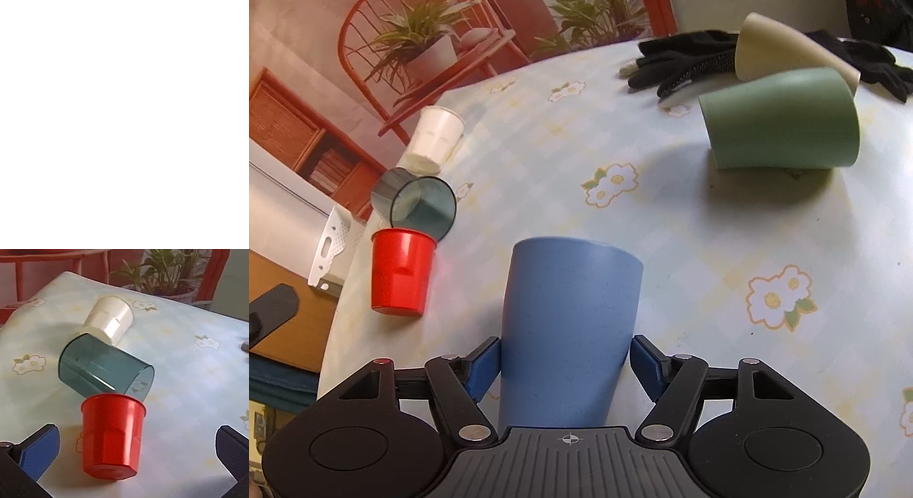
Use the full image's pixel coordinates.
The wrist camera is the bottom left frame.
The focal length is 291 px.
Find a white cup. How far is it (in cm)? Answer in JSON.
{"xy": [108, 319], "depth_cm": 38.6}
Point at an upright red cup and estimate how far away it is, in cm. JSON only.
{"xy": [111, 436], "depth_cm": 25.0}
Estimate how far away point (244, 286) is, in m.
1.427
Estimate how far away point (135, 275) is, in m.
0.999
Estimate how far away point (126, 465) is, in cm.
24.0
